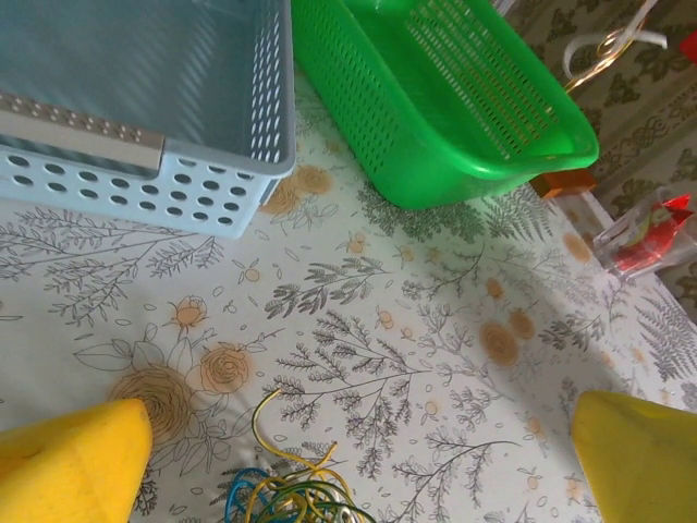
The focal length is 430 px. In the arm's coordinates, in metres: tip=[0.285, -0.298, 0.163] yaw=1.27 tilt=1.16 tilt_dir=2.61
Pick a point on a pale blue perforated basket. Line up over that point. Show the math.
Pale blue perforated basket: pixel (142, 185)
Going straight down, the gripper lands at: (215, 506)
Error right in the picture ~ -0.075 m
Error up in the picture ~ 0.141 m
Picture right, in the arm's axes = (cos(yaw), sin(yaw)) = (cos(1.27), sin(1.27)) = (0.296, 0.955)
Picture up, in the arm's axes = (-sin(yaw), cos(yaw)) = (-0.955, 0.296)
Move = error right * picture right + error up * picture up = -0.075 * (0.296, 0.955) + 0.141 * (-0.955, 0.296) = (-0.157, -0.030) m
Goal = tip + move = (0.285, -0.298) + (-0.157, -0.030) = (0.128, -0.328) m
Distance to move = sqrt((-0.157)**2 + (-0.030)**2) = 0.160 m
Lined up before the move (within 0.02 m)? 0.160 >= 0.02, so no
